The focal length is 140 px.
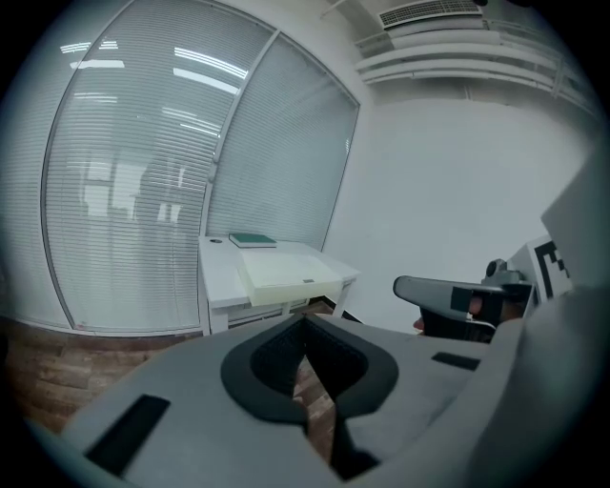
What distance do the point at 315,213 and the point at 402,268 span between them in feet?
2.874

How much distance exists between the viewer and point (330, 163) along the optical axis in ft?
3.865

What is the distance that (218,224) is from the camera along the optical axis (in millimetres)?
794

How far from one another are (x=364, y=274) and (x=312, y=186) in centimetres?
90.7

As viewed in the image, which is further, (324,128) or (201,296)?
(324,128)

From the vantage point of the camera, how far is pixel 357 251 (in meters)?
1.277

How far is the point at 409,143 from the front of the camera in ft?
3.091

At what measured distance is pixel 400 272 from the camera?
1.056 meters

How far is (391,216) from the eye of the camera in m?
1.095

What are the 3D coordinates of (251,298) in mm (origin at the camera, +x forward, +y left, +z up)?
(352, 142, -146)

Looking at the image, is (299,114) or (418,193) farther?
(418,193)

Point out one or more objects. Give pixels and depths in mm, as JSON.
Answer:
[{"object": "board", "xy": [287, 273], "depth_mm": 442}, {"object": "book", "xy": [253, 240], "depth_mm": 810}]

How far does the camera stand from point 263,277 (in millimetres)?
376

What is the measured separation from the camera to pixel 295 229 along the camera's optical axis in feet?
3.877

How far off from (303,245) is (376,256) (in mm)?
647

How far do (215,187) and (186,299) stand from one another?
0.766 meters

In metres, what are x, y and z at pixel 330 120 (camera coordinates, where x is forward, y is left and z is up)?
(1.015, -0.217, 1.068)

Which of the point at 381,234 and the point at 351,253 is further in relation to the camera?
the point at 351,253
